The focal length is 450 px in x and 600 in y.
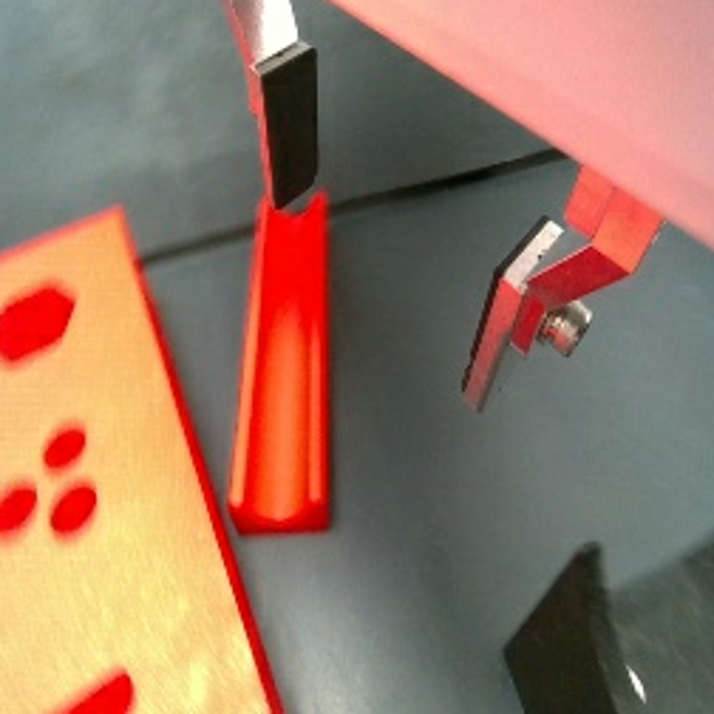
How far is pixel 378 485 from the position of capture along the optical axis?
0.662 feet

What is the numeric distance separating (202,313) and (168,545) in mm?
137

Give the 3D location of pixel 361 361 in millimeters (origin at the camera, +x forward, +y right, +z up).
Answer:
(236, 2, -2)

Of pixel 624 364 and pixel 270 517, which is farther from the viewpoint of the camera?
pixel 624 364

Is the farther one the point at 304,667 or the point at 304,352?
the point at 304,352

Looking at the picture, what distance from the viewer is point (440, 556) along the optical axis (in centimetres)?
18.6

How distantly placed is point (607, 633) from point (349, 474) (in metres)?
0.115

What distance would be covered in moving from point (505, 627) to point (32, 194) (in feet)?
0.983

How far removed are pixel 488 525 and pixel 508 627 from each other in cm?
3.1

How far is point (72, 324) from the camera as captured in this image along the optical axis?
0.604ft

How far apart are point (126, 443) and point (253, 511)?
53 millimetres

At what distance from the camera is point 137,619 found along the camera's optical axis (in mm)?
127

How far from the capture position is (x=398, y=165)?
0.293m

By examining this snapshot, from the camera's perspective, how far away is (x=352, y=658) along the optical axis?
16.7 cm

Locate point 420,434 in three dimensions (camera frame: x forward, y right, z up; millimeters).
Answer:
(214, 31, -28)

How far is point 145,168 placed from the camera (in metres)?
0.263

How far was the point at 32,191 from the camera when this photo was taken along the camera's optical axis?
252 millimetres

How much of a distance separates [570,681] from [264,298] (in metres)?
0.177

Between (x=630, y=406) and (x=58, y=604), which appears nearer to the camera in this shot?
(x=58, y=604)

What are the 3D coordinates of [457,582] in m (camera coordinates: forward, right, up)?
(0.181, 0.041, -0.069)

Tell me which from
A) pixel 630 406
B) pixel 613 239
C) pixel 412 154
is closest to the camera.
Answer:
pixel 613 239

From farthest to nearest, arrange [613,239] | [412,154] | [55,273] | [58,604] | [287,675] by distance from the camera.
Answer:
[412,154]
[55,273]
[287,675]
[58,604]
[613,239]

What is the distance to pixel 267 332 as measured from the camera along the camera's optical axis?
22.5 centimetres
